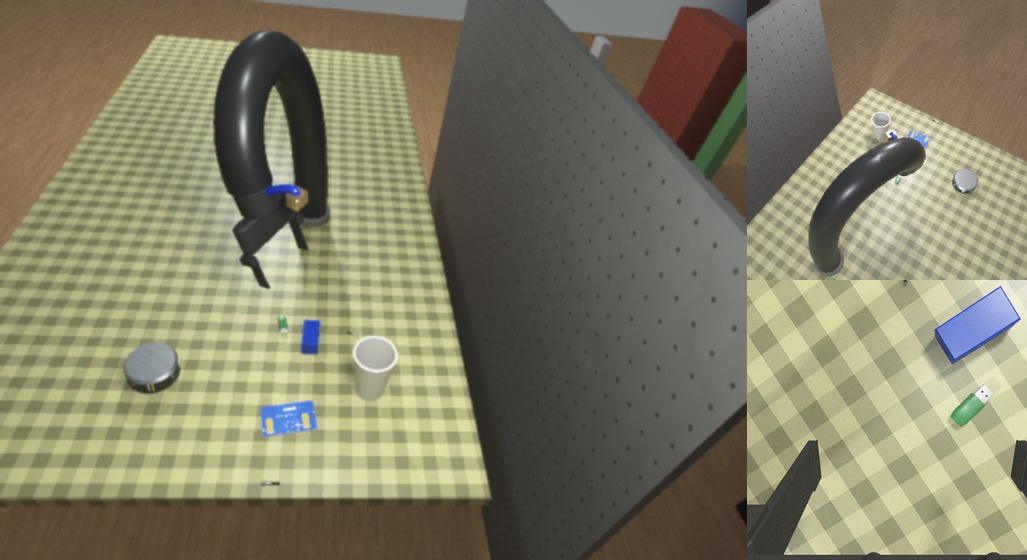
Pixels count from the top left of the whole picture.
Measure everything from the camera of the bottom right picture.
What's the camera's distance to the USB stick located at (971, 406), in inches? 9.8 in from the camera.
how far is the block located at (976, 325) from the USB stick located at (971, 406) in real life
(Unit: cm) approx 6.6 cm
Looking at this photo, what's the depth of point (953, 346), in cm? 22.7 cm or so.
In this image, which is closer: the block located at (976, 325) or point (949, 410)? Closer: the block located at (976, 325)
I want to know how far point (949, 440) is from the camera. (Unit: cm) Close to 26.4 cm.
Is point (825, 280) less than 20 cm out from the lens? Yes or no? No
